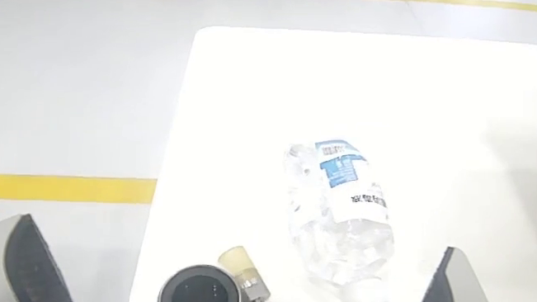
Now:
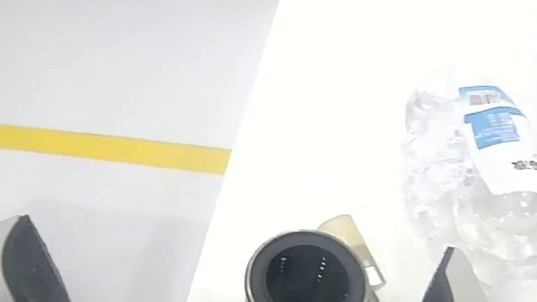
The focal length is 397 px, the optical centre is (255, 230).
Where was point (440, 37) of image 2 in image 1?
[320, 87]
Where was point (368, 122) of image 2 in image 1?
[261, 166]
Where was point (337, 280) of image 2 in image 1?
[223, 297]
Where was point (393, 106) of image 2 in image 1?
[281, 151]
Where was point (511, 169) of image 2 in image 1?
[350, 202]
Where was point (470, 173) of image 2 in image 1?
[325, 206]
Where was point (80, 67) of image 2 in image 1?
[9, 109]
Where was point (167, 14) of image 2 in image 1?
[94, 51]
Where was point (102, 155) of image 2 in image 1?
[40, 195]
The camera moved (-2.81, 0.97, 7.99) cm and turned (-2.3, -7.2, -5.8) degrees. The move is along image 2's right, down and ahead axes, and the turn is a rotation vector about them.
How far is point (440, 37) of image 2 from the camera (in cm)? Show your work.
Match in image 1: (320, 87)
Lens distortion: too large to triangulate
Depth by eye ≈ 40.3 cm
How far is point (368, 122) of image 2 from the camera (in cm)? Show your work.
Match in image 1: (261, 166)
Lens distortion: small
Without the rotation = (261, 166) rotated by (2.3, 7.2, 5.8) degrees = (319, 152)
Shift in x = 319 - 368 = -49 px
Pixels from centre = 319 - 255 = 64 px
Depth = (focal length * move right - pixels from centre * move ahead) / shift = (397 * (-2.81) - 64 * 7.99) / (-49) = (-1115.57 - 511.36) / (-49) = -1626.93 / (-49) = 33.2 cm
